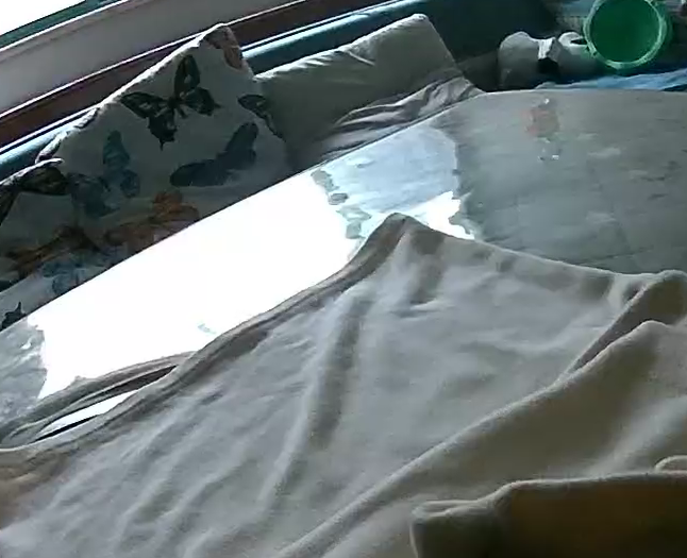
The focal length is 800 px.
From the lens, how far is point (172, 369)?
0.390 m

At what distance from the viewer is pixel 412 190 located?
568 mm

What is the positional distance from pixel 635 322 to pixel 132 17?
2610 mm

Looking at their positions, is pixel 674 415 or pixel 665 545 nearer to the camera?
pixel 665 545

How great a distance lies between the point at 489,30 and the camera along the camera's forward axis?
2.380m

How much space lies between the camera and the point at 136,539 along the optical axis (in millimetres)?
273

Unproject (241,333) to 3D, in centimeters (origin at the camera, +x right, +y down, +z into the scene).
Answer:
(-5.1, 2.7, 39.7)

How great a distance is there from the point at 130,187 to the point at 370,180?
1.306 m

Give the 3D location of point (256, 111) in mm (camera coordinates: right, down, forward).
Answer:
(-224, -428, 1973)

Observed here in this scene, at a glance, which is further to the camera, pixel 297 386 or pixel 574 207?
pixel 574 207

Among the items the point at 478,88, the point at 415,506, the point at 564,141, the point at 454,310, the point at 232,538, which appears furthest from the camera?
the point at 478,88

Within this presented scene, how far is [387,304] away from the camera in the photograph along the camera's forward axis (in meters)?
0.373

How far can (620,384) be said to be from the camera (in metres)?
0.239

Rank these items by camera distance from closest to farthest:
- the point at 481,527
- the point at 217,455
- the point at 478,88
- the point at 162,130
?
the point at 481,527 → the point at 217,455 → the point at 162,130 → the point at 478,88

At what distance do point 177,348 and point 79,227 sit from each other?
1.431 metres

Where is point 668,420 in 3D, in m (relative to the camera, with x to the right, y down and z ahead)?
(0.096, 0.041, 0.217)

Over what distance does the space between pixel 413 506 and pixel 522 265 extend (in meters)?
0.176

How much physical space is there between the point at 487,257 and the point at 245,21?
223.9cm

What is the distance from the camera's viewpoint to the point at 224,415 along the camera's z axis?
33.8cm

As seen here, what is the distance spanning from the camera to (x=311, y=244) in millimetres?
525

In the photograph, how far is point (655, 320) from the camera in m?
0.269

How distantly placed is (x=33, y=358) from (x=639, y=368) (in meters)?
0.402

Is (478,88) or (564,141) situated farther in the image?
(478,88)
